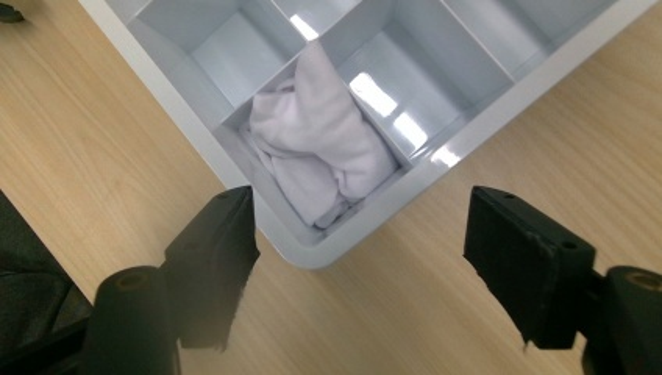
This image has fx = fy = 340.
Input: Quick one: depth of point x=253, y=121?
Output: 17.0 centimetres.
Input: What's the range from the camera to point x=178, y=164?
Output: Point x=178, y=164 sits about 22.6 centimetres away.
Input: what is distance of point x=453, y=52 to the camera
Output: Estimated at 18.0 centimetres.
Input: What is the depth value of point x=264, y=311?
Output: About 22.2 centimetres.
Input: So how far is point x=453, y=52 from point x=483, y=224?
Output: approx 12.3 centimetres
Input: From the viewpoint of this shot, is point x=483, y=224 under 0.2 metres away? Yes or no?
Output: yes
